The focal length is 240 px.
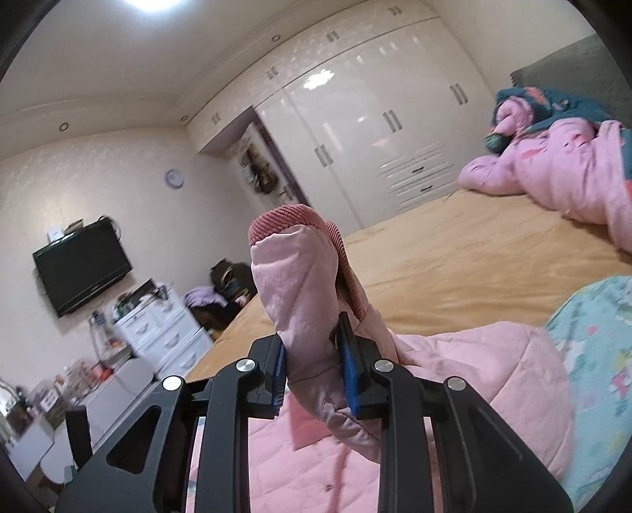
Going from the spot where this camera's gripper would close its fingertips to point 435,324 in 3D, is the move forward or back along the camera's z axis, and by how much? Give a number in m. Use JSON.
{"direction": "forward", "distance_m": 0.340}

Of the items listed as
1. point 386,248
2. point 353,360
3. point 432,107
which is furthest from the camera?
point 432,107

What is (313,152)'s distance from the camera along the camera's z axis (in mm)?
2253

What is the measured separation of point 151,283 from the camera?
4.955 feet

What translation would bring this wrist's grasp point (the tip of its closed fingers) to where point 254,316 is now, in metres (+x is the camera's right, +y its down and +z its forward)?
(-0.274, 0.222, 0.935)

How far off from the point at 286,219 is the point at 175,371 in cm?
168.9

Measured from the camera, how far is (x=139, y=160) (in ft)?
6.018

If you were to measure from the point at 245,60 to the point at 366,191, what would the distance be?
2.006 meters

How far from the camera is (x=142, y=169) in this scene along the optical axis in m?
1.854

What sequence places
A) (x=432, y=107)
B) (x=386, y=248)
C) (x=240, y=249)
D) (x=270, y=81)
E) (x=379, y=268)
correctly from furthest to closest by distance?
(x=240, y=249)
(x=270, y=81)
(x=432, y=107)
(x=386, y=248)
(x=379, y=268)

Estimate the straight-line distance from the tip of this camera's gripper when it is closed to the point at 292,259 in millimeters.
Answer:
49

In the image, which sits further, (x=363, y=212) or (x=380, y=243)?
(x=363, y=212)

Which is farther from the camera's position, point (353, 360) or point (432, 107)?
point (432, 107)

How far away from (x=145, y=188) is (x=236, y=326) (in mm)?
1795

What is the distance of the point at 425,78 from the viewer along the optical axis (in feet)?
5.242

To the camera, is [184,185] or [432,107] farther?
[184,185]

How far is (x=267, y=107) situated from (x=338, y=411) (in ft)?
8.892

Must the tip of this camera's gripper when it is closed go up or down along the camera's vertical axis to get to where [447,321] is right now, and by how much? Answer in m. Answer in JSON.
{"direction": "down", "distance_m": 0.097}

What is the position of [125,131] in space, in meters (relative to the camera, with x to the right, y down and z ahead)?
(-2.013, -1.361, 1.714)

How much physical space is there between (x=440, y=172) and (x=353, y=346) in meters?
2.367

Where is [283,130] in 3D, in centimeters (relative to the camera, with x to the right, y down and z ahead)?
(-31.8, -133.4, 223.1)

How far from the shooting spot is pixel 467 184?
1.101 meters

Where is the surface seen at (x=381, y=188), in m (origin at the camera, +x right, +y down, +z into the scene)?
(0.645, -0.686, 2.207)

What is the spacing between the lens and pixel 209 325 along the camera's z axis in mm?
1624

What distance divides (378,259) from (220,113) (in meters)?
2.587

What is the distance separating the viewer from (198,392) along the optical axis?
0.066 m

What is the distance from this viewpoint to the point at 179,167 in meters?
2.298
